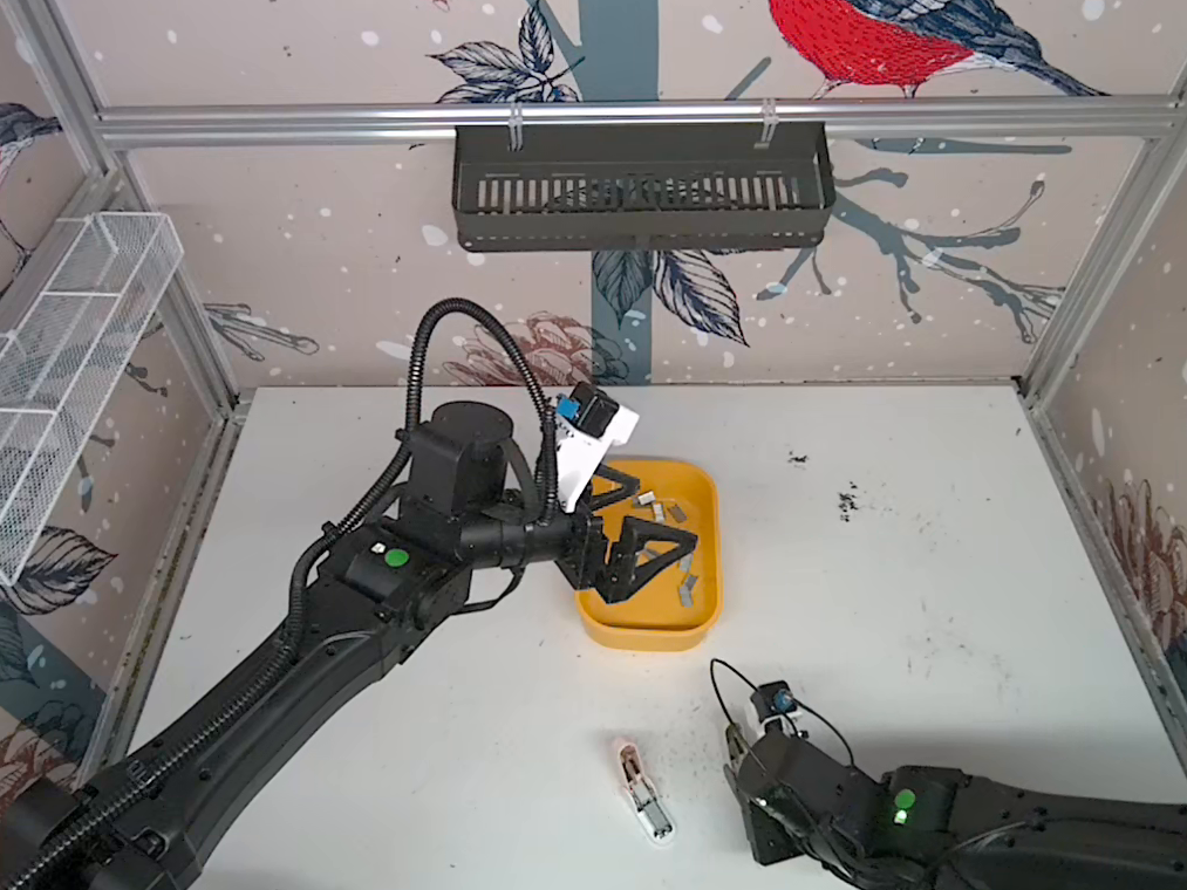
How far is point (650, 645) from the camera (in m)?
0.959
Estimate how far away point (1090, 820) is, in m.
0.528
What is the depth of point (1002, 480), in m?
1.132
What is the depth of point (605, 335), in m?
1.220
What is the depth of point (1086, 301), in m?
1.134
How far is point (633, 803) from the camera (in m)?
0.848
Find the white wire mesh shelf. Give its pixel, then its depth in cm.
(34, 378), 81.5 cm
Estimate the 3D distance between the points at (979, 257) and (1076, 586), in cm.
43.3
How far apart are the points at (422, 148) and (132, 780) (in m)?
0.777
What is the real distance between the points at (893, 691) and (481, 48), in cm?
83.2
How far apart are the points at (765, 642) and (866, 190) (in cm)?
56.0
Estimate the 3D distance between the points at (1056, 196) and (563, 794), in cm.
91.3
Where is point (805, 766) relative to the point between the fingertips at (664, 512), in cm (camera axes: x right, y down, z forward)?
10.0, 18.8, -7.1
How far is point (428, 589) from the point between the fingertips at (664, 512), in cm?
23.8
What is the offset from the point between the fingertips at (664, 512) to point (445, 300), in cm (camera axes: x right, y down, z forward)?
-16.2, -15.2, -13.7
